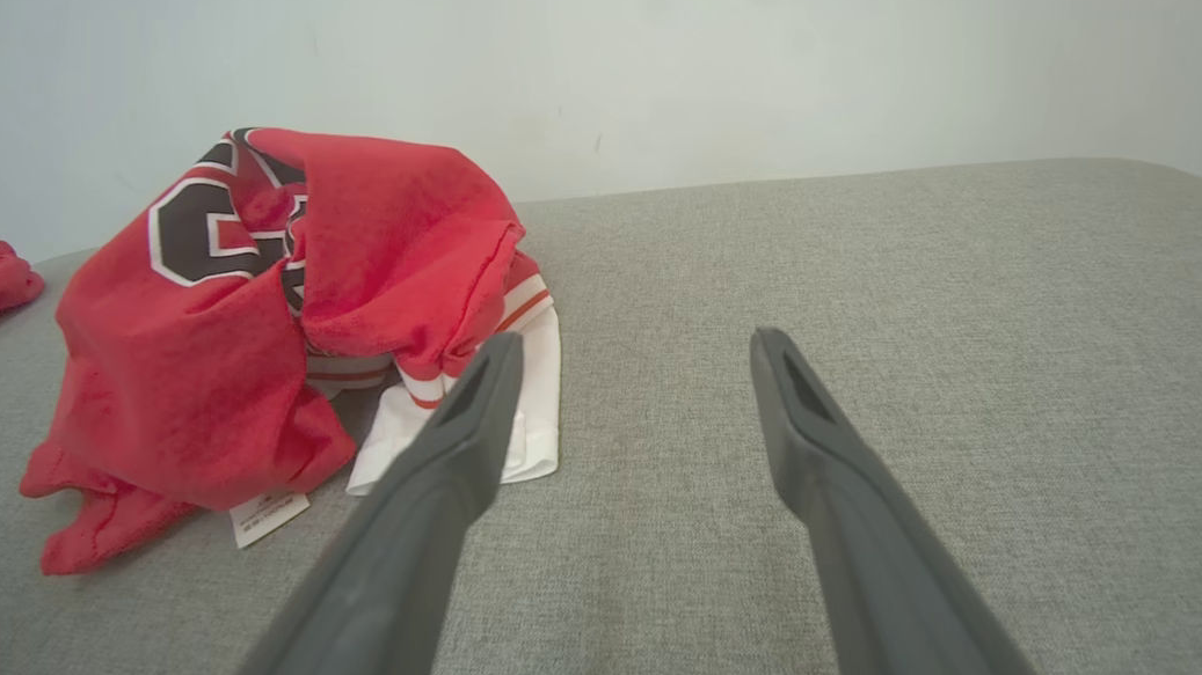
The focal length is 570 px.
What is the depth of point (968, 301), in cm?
26.3
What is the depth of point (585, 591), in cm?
17.4
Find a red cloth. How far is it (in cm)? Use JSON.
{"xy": [195, 425], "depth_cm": 17.9}
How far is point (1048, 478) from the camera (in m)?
0.185
